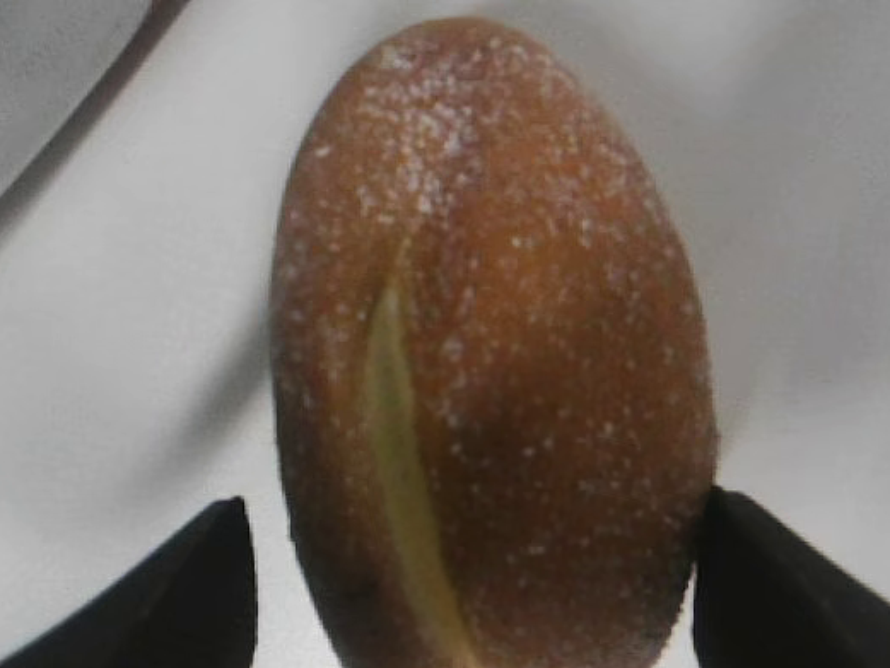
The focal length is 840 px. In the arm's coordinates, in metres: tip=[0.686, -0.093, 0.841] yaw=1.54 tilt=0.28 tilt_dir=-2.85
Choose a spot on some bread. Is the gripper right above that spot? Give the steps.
Bread: pixel (494, 385)
Spot straight below the gripper: (472, 554)
Error right in the picture ≈ 0.004 m
Error up in the picture ≈ 0.027 m
Picture right, in the arm's axes = (cos(yaw), sin(yaw)) = (cos(1.54), sin(1.54)) = (0.031, 1.000)
Picture up, in the arm's axes = (-sin(yaw), cos(yaw)) = (-1.000, 0.031)
Move = error right × picture right + error up × picture up = 0.004 × (0.031, 1.000) + 0.027 × (-1.000, 0.031) = (-0.027, 0.005) m
Goal = tip + move = (0.686, -0.093) + (-0.027, 0.005) = (0.659, -0.088) m
Length of the move = √((-0.027)² + 0.005²) = 0.027 m
Lined up (within 0.02 m)? 0.027 ≥ 0.02, so no
